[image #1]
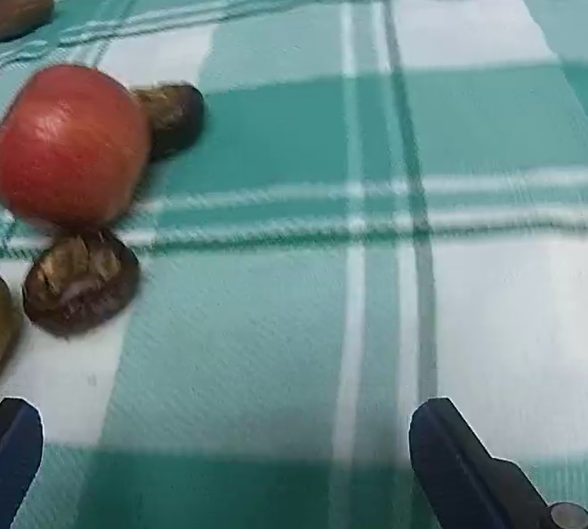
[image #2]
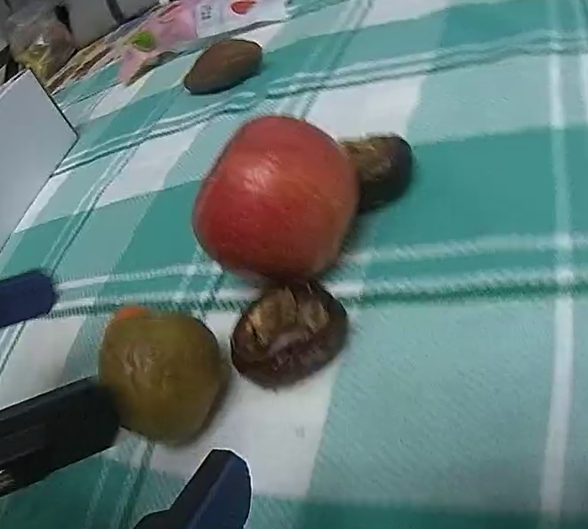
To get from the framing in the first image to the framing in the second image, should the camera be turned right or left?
Left.
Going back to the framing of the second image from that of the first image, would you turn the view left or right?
Left.
